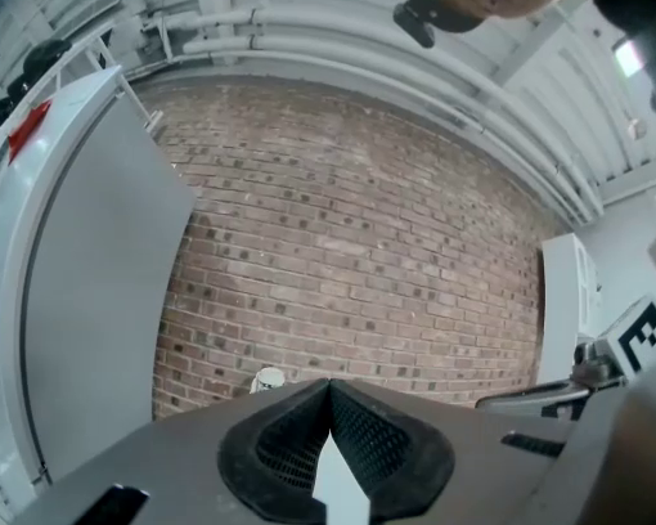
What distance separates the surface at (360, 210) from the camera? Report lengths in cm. 82.8
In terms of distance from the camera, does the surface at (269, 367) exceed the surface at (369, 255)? no
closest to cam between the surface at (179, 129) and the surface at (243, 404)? surface at (243, 404)
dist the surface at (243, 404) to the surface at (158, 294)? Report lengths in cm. 69.6
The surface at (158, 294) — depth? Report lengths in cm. 51.7
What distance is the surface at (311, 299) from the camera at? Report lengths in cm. 70.7
